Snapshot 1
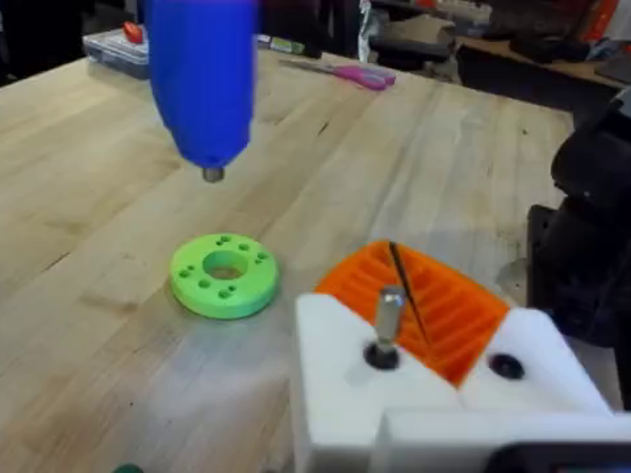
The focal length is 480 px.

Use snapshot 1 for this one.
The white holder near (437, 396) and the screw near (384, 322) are 0.8 inches apart.
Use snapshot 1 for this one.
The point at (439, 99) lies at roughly 33.5 inches from the camera.
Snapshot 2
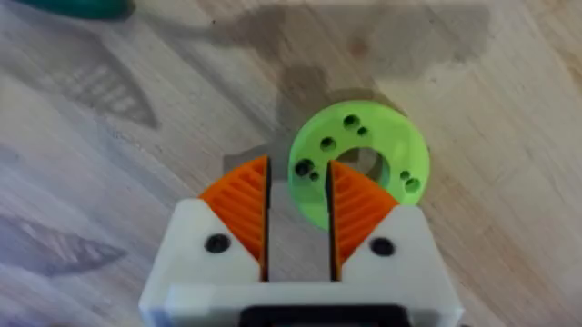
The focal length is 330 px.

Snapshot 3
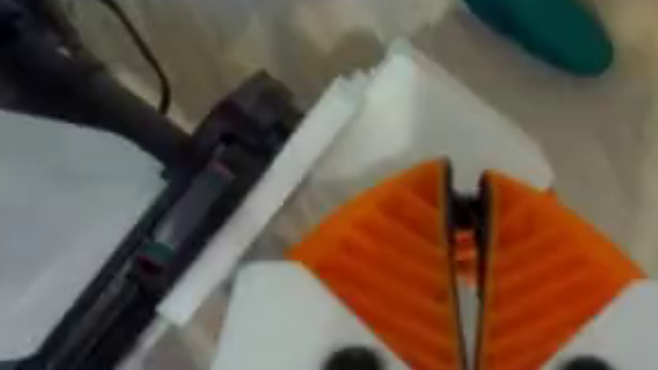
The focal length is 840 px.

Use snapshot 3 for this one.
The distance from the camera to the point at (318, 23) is 15.2 inches.
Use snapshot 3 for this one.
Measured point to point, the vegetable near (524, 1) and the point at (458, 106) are 5.8 inches apart.
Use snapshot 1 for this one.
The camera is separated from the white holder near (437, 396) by 4.1 inches.
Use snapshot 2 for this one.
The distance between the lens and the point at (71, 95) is 8.2 inches.
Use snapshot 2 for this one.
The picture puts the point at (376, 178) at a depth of 8.7 inches.
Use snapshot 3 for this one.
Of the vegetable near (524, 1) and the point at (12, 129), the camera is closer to the point at (12, 129).
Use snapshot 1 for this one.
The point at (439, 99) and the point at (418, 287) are 30.5 inches apart.
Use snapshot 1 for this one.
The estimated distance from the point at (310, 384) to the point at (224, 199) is 16.4 inches.
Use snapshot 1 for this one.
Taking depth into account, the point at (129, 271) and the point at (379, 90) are 23.4 inches apart.
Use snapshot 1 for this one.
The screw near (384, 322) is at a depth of 4.5 inches.
